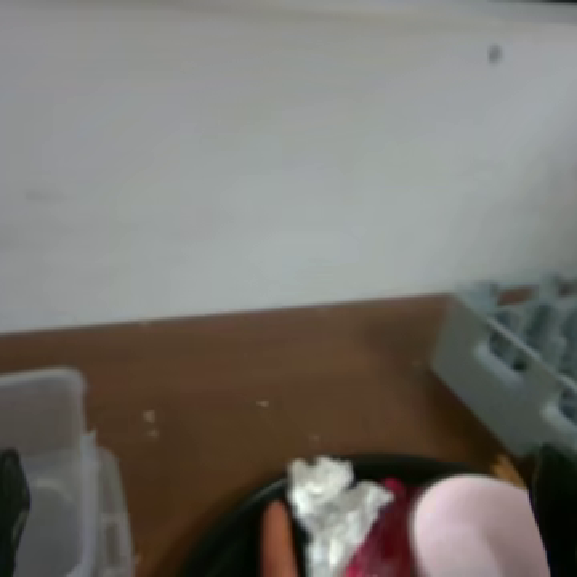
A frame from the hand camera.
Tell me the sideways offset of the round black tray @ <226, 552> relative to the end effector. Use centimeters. Left 4.2 centimeters
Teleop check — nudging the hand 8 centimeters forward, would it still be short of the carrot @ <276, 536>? Yep
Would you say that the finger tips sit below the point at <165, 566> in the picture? Nope
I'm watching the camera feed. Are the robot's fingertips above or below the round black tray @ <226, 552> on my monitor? Above
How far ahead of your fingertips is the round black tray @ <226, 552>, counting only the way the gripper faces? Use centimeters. 19.2 centimeters
